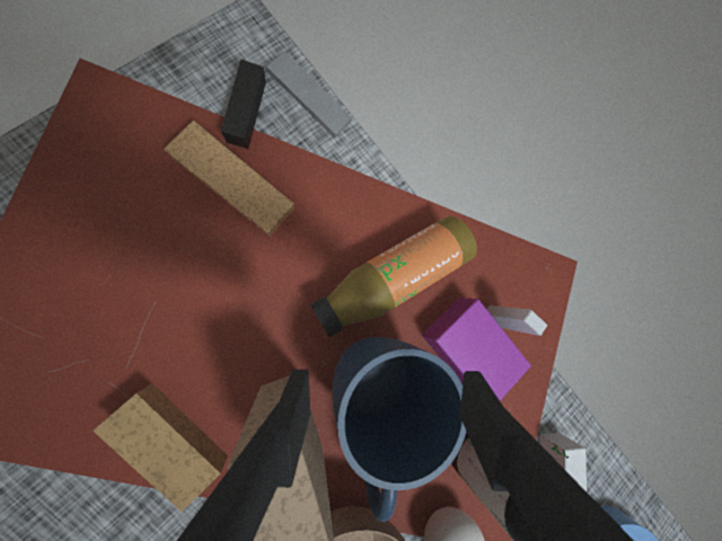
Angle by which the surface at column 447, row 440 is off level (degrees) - 90 deg
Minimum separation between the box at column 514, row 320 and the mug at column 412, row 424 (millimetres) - 82 mm
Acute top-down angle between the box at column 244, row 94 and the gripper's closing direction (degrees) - 78 deg
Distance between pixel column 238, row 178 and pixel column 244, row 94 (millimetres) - 67 mm
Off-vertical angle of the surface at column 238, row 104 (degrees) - 90 deg
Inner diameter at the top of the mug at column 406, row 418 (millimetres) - 74 mm
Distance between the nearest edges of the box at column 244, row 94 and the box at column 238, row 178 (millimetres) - 6 mm
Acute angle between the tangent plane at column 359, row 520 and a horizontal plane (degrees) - 83 deg
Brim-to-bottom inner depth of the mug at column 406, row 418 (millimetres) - 78 mm
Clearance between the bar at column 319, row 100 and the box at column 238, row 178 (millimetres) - 74 mm
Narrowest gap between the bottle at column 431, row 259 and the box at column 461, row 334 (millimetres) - 30 mm
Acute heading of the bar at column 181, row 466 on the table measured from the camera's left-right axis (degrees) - 47 deg
